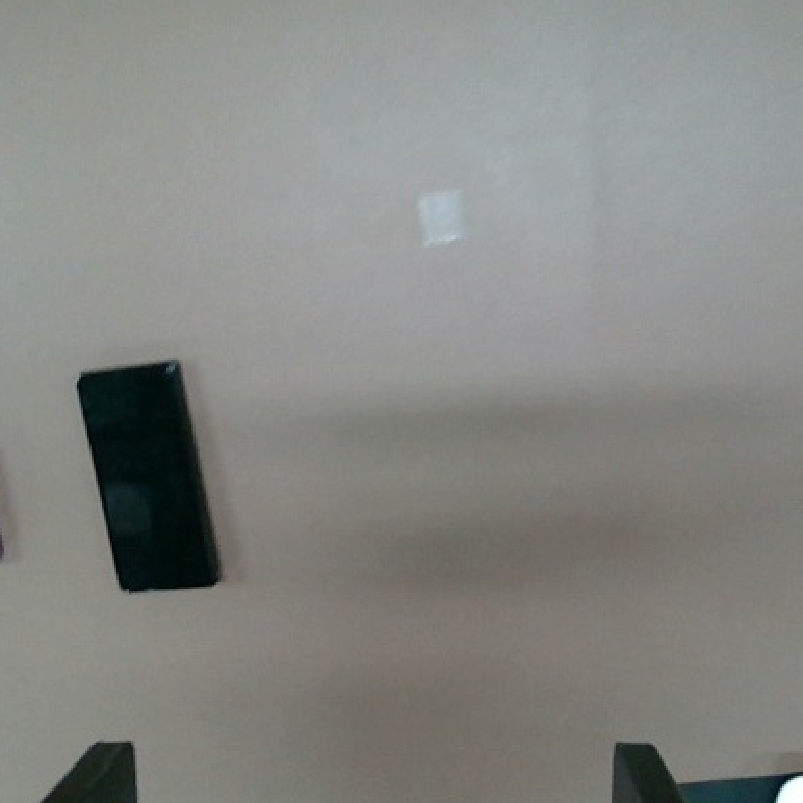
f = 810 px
Prompt: What tool-frame translation puts the tip on the long slim black phone located at [148, 473]? Answer in a sentence.
Response: In gripper coordinates, the offset from the fingertips to the long slim black phone located at [148, 473] is 0.178 m left, 0.017 m up and 0.384 m forward.

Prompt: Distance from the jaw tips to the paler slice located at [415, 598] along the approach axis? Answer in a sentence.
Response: I can't see the paler slice here.

